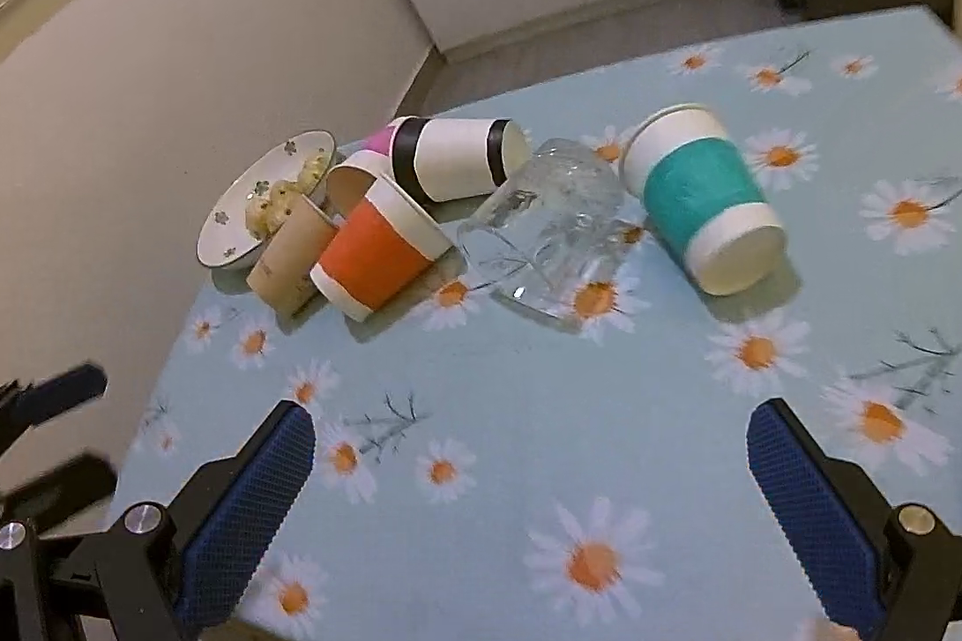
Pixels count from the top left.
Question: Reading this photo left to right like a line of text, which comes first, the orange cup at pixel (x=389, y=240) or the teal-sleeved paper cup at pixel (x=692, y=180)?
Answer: the orange cup

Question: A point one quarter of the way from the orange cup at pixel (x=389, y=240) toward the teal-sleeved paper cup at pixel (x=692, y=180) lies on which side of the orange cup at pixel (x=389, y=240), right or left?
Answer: right

